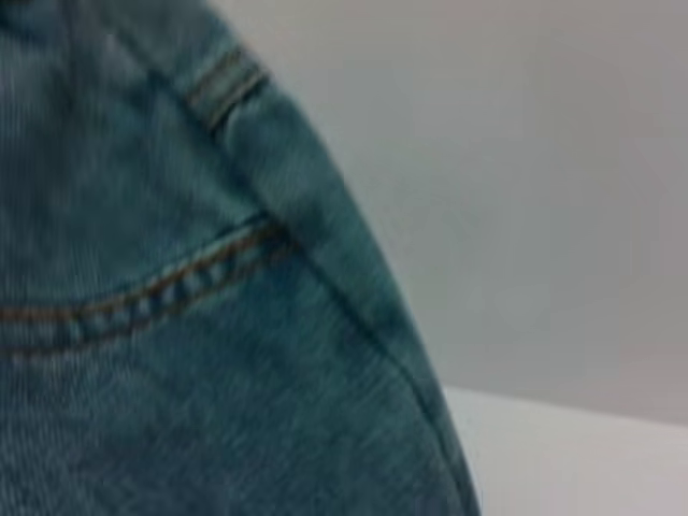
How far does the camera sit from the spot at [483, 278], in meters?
Approximately 0.383 meters
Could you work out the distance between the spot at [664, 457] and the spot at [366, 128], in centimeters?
Approximately 24.2 centimeters
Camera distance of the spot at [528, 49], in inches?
Approximately 12.5 inches
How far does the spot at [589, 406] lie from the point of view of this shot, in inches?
Approximately 15.1 inches
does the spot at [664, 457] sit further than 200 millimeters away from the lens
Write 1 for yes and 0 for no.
1
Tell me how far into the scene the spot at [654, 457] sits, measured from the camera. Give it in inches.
Approximately 13.5 inches
